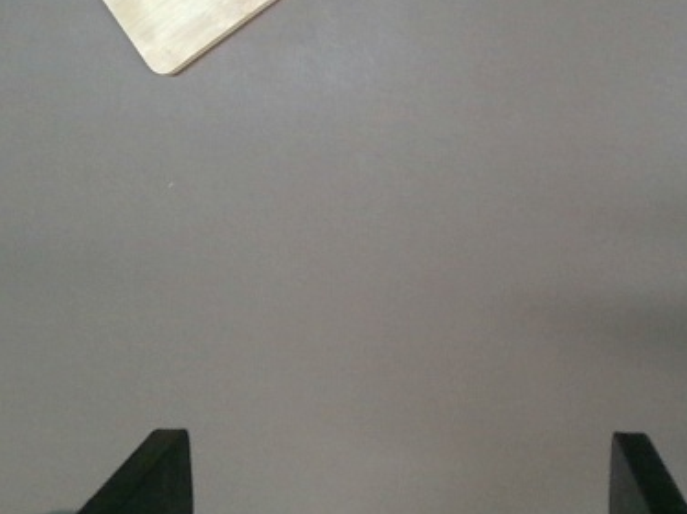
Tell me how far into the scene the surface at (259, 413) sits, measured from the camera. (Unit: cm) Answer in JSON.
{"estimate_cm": 65}

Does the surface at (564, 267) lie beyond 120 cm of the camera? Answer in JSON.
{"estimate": false}

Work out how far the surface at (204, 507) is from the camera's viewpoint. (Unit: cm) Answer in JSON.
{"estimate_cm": 67}

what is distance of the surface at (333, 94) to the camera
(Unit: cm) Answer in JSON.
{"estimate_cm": 58}

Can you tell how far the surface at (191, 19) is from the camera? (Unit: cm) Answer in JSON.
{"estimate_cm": 58}

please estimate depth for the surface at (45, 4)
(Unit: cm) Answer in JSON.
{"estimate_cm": 61}

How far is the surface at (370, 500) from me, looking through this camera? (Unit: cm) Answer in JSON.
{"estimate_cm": 64}

